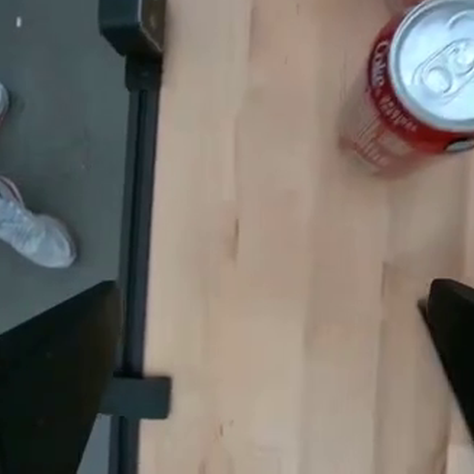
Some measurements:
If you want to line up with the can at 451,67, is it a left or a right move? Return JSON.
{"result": "right"}
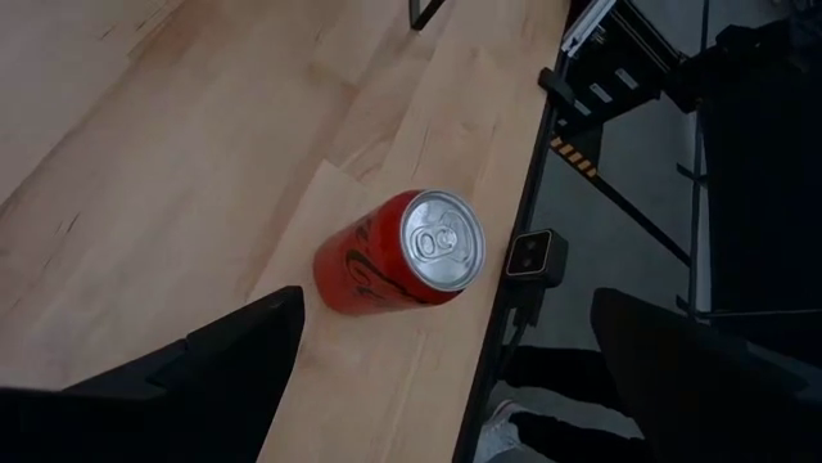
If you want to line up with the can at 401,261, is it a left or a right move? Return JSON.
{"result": "left"}
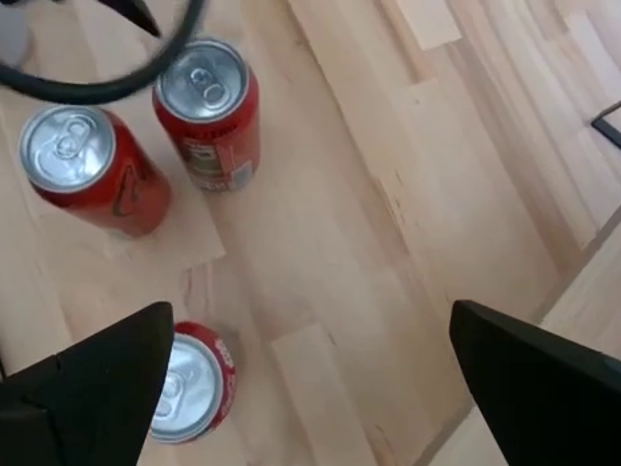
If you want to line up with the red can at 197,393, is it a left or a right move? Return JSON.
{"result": "left"}
